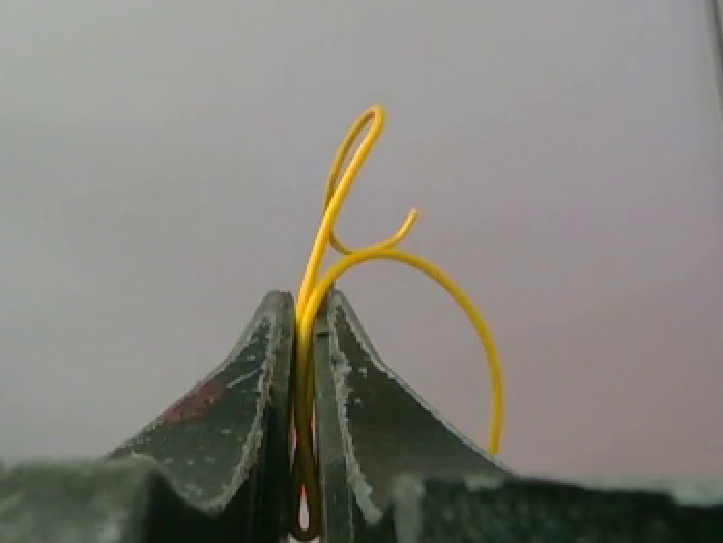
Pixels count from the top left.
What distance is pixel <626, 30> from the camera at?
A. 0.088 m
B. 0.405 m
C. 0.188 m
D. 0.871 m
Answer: D
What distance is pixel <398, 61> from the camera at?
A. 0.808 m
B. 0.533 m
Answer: A
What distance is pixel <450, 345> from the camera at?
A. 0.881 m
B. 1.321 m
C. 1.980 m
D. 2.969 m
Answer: A
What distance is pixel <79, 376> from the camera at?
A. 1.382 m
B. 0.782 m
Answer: B
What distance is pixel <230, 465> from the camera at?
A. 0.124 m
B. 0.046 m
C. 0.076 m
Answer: C
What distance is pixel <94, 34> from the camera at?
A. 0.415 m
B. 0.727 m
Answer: B
